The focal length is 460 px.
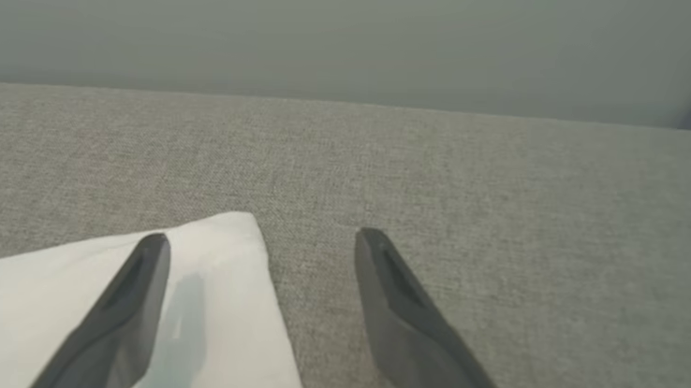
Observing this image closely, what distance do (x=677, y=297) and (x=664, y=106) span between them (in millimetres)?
315

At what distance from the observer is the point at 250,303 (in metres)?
0.138

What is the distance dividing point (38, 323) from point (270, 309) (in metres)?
0.072

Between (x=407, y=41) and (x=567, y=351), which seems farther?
(x=407, y=41)

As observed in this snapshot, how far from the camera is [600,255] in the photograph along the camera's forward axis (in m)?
0.155

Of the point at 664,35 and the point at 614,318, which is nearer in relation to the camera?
the point at 614,318

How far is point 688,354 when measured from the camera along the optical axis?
0.463 ft

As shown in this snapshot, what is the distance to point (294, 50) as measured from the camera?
1.295ft

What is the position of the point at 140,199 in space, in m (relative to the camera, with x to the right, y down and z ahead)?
(-0.076, 0.003, 0.163)

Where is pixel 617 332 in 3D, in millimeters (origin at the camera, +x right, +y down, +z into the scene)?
(74, 38, 144)

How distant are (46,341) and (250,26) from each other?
31.3cm

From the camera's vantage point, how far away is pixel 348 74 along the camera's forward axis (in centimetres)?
40.9

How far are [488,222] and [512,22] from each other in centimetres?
25.3

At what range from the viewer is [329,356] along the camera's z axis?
0.133 m

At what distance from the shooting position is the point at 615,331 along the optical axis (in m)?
0.144

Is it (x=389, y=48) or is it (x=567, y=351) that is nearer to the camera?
(x=567, y=351)

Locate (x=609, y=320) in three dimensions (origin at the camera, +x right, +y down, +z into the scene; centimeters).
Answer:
(7.3, 3.5, 14.6)

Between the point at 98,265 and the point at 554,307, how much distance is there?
0.463 feet

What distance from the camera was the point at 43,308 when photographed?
5.21 inches

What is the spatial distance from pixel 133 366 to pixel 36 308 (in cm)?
8.3

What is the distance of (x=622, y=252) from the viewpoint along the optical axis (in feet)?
0.510
